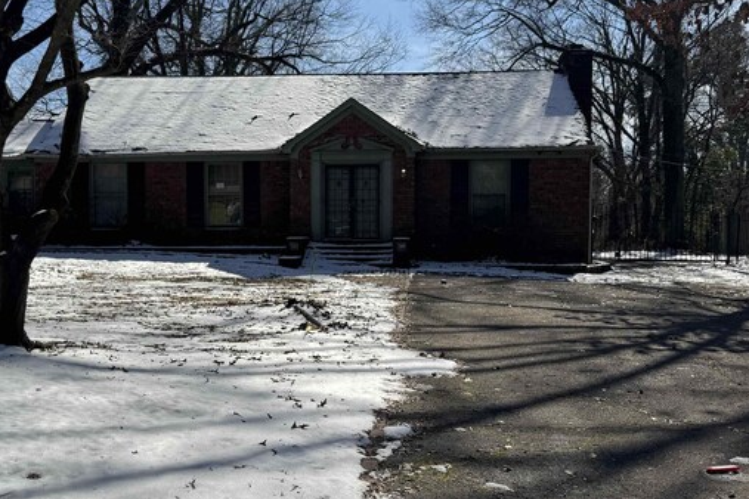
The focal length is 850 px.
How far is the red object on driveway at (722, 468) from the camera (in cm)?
521.9
